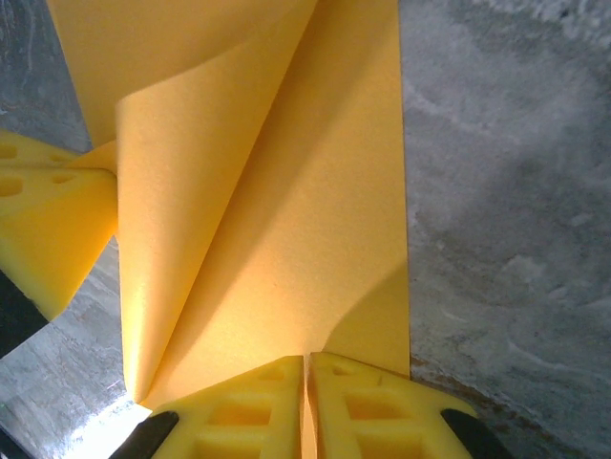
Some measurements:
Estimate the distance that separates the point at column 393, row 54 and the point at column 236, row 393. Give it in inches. 2.6 inches
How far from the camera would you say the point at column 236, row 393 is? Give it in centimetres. 7.1 centimetres
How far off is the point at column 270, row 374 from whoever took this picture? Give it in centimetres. 8.0 centimetres
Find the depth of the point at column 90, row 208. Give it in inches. 4.0 inches
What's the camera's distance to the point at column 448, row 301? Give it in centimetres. 6.9 centimetres
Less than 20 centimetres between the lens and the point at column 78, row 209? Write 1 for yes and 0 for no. 1
